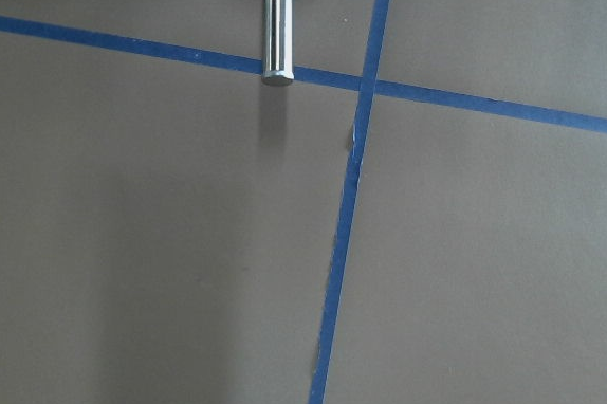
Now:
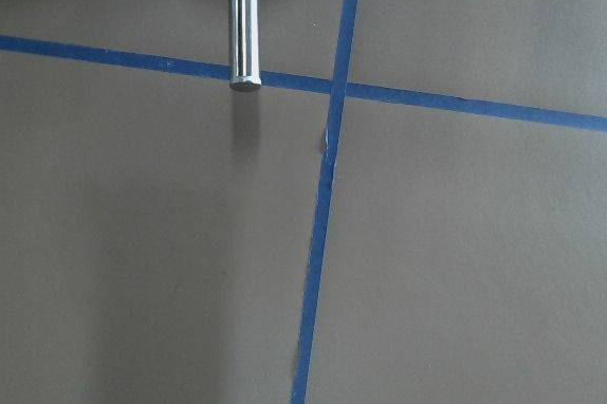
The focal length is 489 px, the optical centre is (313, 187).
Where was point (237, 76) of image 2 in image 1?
[270, 70]
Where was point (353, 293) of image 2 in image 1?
[376, 293]
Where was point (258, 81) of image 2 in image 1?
[291, 76]
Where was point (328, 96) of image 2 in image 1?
[357, 93]
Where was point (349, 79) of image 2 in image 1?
[379, 77]
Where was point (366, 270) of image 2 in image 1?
[389, 270]
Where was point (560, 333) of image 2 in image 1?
[583, 340]
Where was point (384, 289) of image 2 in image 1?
[407, 290]
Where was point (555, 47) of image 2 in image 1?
[589, 50]
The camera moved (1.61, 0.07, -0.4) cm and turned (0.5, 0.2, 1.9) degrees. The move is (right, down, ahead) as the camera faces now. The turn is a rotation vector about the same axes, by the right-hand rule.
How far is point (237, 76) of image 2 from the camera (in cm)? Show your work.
Match in image 1: (270, 70)
Lens distortion: small
With the camera's turn undone = (270, 70) rotated by (-0.5, -0.2, -1.9) degrees = (265, 76)
Disparity in x = 265 − 237 = 28 px
Pixels from centre = 265 − 313 = -48 px
Depth = (focal length × move right − pixels from centre × move ahead) ÷ disparity = (489 × 1.61 − (-48) × (-0.4)) ÷ 28 = (787.29 − 19.2) ÷ 28 = 768.09 ÷ 28 = 27.4 cm
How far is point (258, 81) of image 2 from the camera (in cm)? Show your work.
Match in image 1: (291, 76)
Lens distortion: small
With the camera's turn undone = (291, 76) rotated by (-0.5, -0.2, -1.9) degrees = (286, 81)
Disparity in x = 286 − 258 = 28 px
Pixels from centre = 286 − 313 = -27 px
Depth = (focal length × move right − pixels from centre × move ahead) ÷ disparity = (489 × 1.61 − (-27) × (-0.4)) ÷ 28 = (787.29 − 10.8) ÷ 28 = 776.49 ÷ 28 = 27.7 cm
